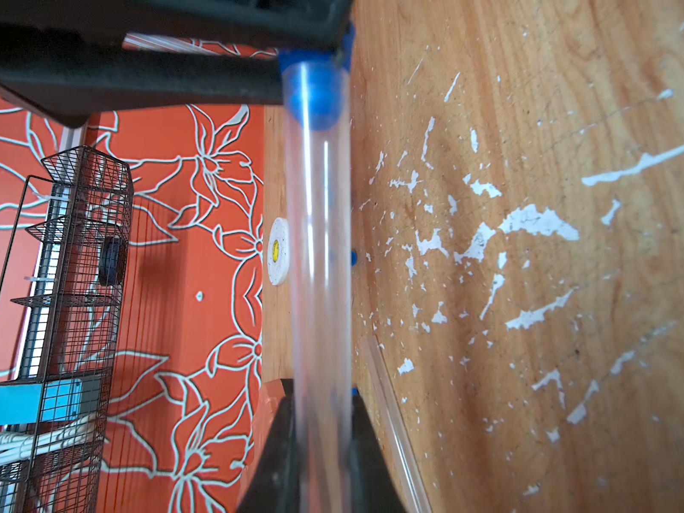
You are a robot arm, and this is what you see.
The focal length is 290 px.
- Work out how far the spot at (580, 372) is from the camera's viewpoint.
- 136 mm
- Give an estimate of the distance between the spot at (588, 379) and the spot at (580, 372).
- 3 mm
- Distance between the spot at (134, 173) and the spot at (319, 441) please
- 749 mm
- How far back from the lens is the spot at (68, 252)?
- 517 mm
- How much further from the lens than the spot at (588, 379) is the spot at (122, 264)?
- 363 mm
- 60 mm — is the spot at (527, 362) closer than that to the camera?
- No
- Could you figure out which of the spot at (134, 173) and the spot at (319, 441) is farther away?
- The spot at (134, 173)
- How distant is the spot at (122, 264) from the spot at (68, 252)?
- 127 mm
